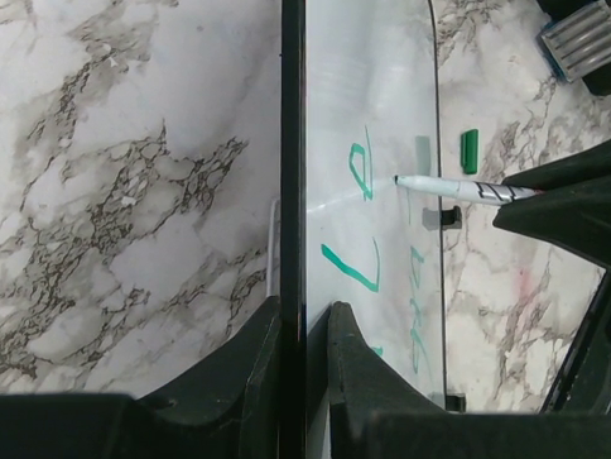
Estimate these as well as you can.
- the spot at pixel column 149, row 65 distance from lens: 32.2 centimetres
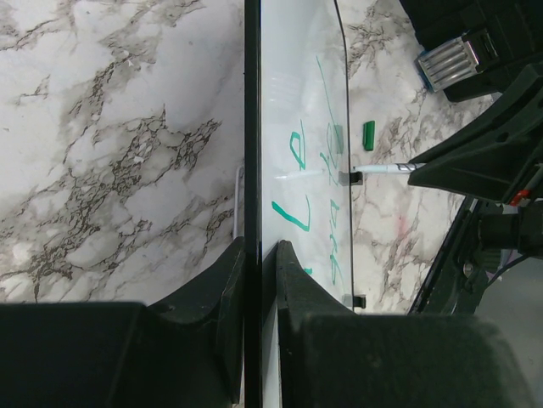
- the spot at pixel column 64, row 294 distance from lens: 25.5 centimetres
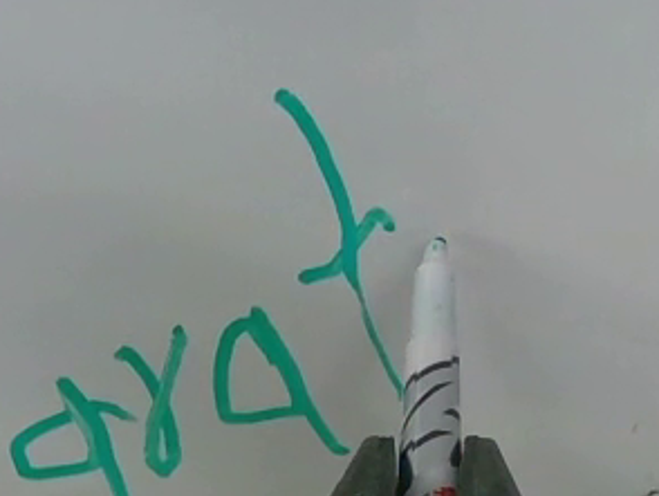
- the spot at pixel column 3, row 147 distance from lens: 18.0 centimetres
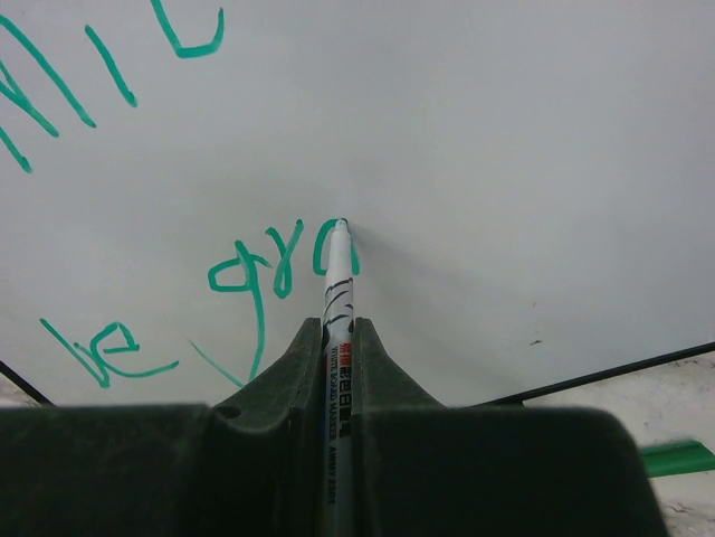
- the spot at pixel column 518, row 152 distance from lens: 16.6 centimetres
